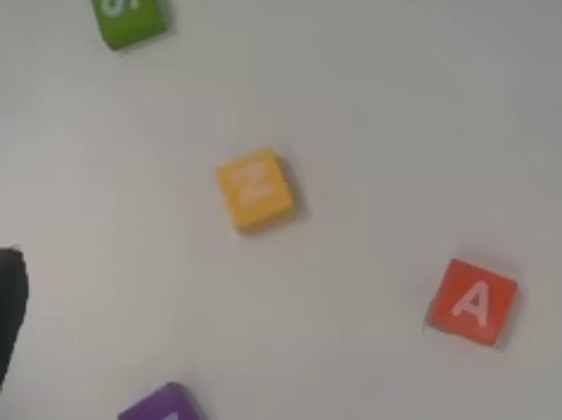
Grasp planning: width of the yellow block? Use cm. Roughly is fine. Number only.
3

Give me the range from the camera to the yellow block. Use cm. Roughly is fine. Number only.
35

